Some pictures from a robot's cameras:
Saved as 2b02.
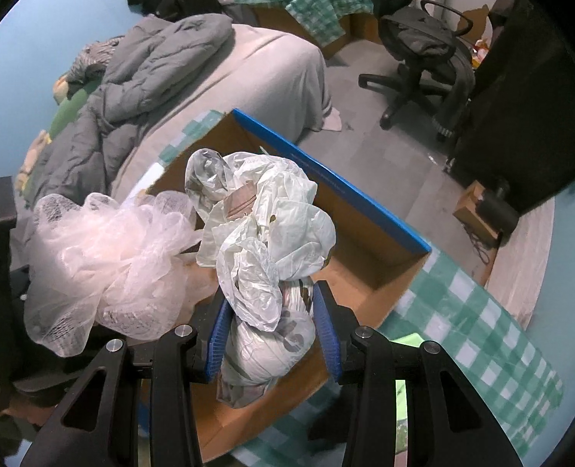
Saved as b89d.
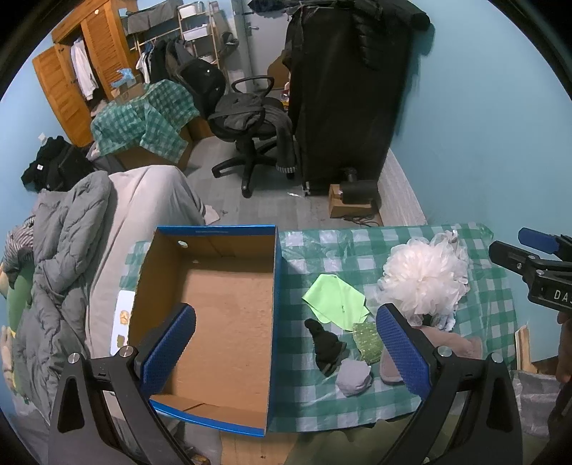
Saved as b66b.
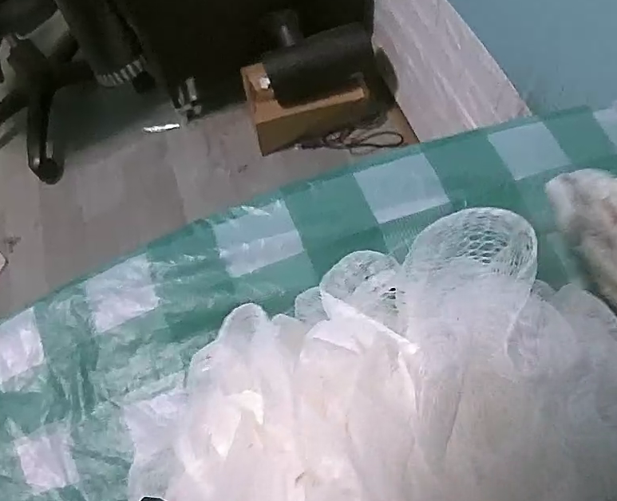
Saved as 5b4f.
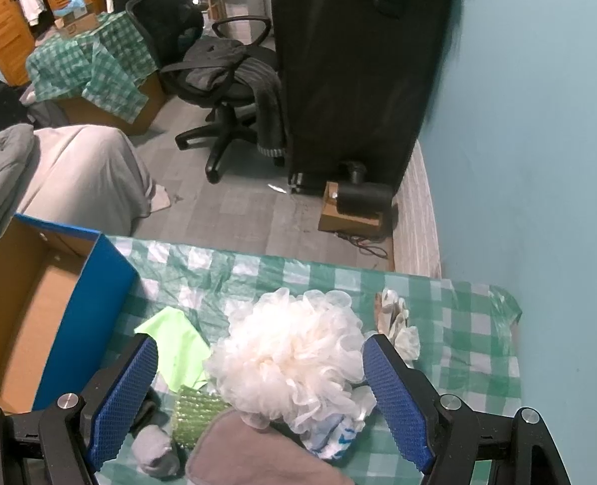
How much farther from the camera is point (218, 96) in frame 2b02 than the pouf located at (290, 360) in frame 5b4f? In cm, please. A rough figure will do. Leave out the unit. 44
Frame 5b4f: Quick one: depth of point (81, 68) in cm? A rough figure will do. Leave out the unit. 111
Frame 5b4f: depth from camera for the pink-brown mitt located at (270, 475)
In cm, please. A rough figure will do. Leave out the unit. 25
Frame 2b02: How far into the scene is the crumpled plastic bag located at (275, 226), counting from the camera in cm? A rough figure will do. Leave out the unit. 10
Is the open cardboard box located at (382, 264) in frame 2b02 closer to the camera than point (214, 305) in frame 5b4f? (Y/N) Y.
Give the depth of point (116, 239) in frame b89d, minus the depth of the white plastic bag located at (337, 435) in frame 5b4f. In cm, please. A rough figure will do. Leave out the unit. 40
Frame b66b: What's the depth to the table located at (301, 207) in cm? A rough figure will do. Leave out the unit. 23
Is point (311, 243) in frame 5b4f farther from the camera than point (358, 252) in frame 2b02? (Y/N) Y.
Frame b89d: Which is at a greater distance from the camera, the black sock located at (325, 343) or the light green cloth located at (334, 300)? light green cloth
